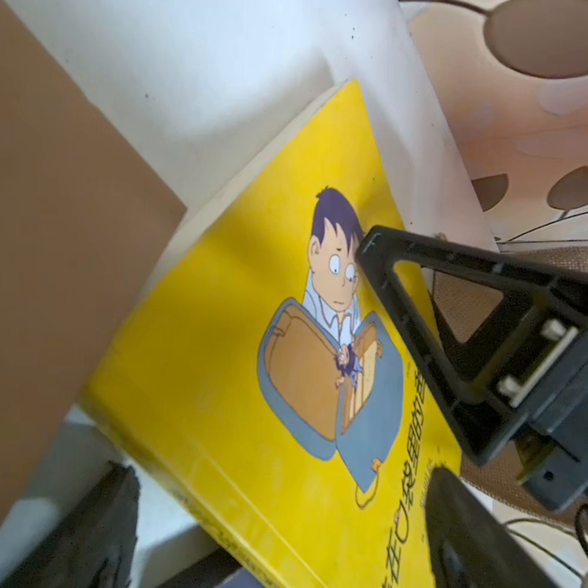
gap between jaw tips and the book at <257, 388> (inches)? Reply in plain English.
Straight-line range from the fingertips to the book at <257, 388>: 0.9 in.
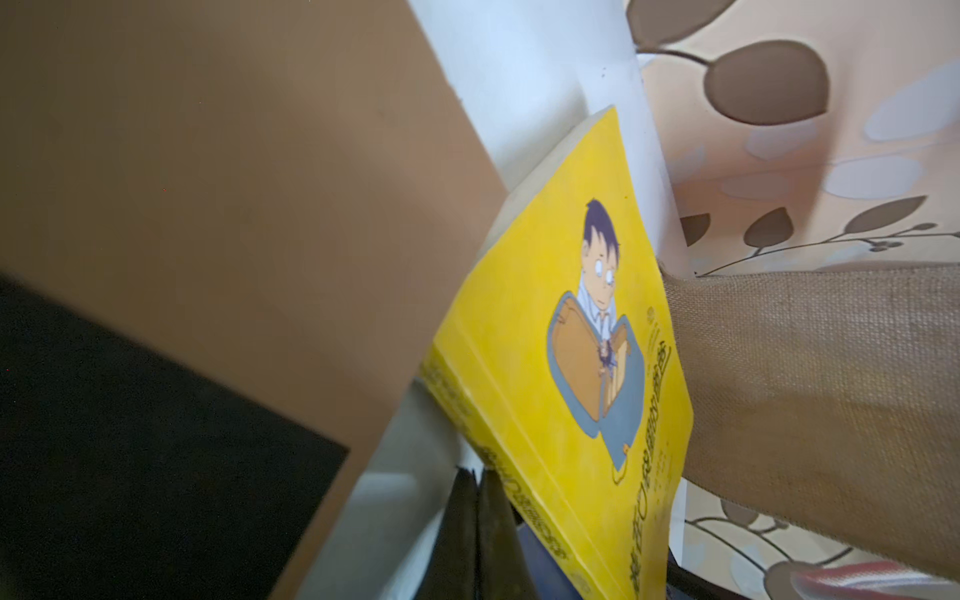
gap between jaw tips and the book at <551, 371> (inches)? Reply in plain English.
Straight-line range from the fingertips to the book at <551, 371>: 1.5 in.
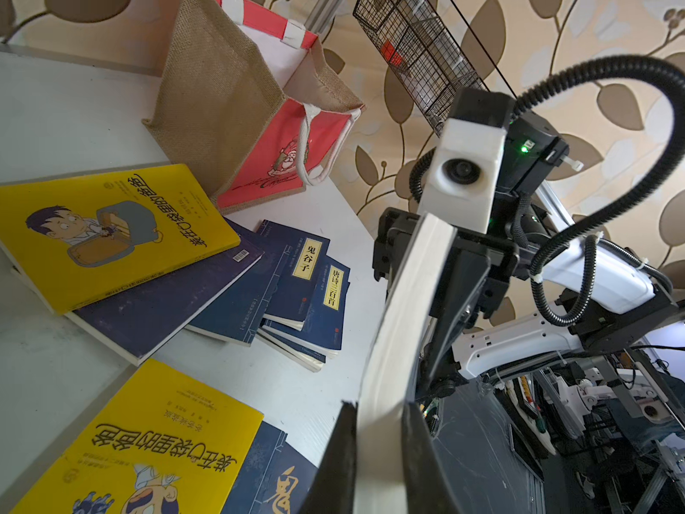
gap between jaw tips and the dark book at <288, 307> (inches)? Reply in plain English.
Straight-line range from the fingertips to the dark book at <288, 307>: 14.6 in.
